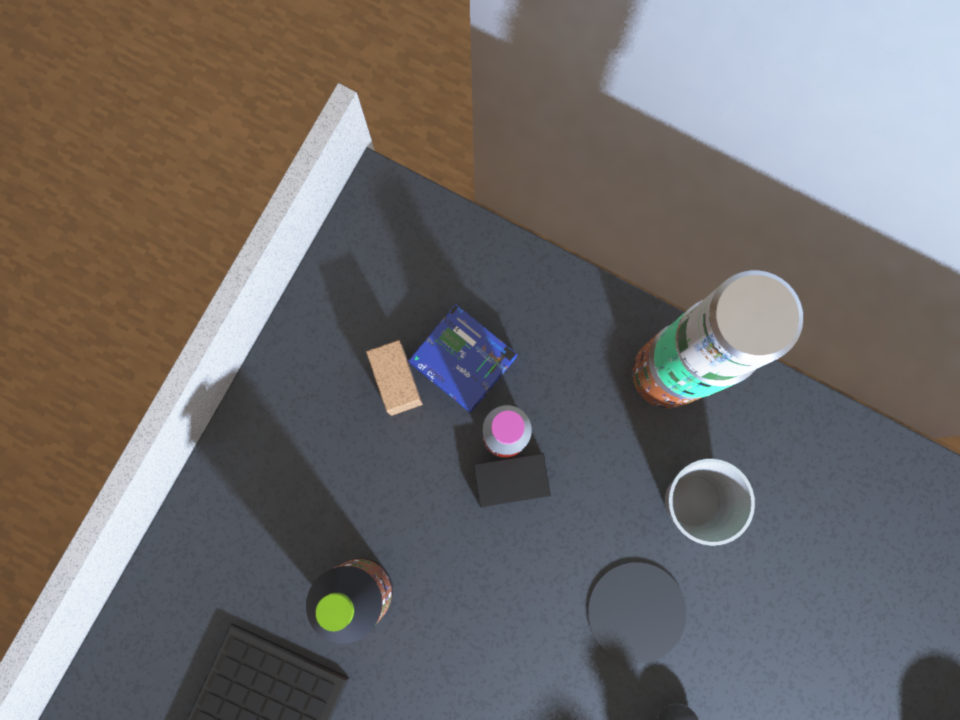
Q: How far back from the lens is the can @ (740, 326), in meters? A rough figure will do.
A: about 0.69 m
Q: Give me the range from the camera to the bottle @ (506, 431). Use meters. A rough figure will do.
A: about 0.90 m
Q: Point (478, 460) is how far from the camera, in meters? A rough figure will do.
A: about 1.02 m
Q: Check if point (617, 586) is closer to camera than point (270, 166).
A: yes
